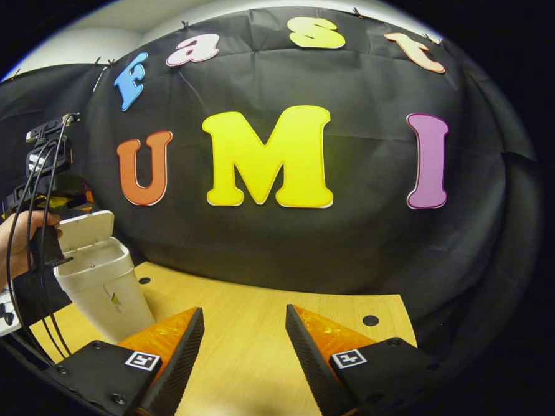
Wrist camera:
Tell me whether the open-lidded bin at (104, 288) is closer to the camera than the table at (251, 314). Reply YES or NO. YES
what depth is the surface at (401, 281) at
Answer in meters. 0.533 m
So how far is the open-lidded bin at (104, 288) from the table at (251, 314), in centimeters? 41.7 cm
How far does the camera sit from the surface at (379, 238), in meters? 0.499 m
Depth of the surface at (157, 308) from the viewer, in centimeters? 47.1 cm
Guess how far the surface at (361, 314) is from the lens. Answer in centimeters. 49.9 cm
